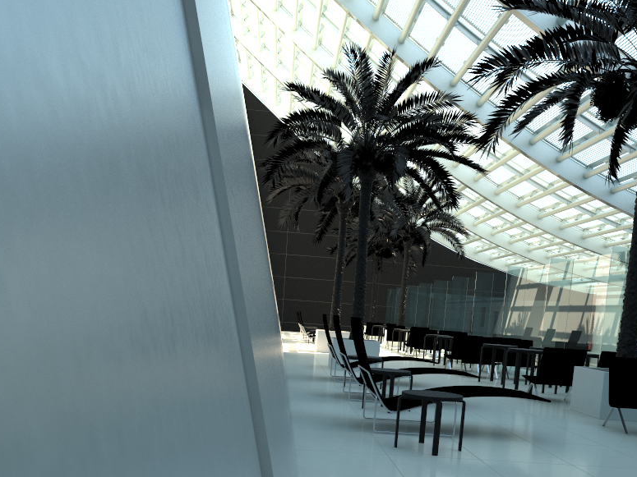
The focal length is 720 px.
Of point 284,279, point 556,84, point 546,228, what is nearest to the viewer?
point 556,84

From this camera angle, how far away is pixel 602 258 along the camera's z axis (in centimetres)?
1402

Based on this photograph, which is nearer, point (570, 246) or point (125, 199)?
point (125, 199)

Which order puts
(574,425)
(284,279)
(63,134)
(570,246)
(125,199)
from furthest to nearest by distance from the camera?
(284,279) > (570,246) > (574,425) > (125,199) > (63,134)

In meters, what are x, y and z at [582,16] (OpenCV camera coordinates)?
(3.39, -2.79, 10.09)

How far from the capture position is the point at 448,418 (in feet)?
27.9

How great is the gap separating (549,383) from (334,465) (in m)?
6.90

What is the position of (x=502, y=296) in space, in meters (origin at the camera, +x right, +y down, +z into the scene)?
(5.09, 1.59, 19.94)

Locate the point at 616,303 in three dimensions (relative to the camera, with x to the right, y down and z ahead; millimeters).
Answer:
(5153, 1109, 12471)

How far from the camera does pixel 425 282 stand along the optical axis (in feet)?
133

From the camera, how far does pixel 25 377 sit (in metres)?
0.21

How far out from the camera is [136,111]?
53cm

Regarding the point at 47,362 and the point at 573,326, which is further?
the point at 573,326

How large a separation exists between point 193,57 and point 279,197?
39451 millimetres

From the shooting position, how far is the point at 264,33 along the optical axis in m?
33.1

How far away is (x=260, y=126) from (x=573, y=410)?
32.6 meters

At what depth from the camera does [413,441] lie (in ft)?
21.9

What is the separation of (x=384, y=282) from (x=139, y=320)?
1589 inches

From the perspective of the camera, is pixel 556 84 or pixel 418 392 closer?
pixel 418 392

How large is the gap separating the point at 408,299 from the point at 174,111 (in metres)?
31.9

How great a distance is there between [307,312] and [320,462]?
34.8m

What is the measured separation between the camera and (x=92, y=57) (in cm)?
41

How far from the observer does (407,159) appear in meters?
15.9
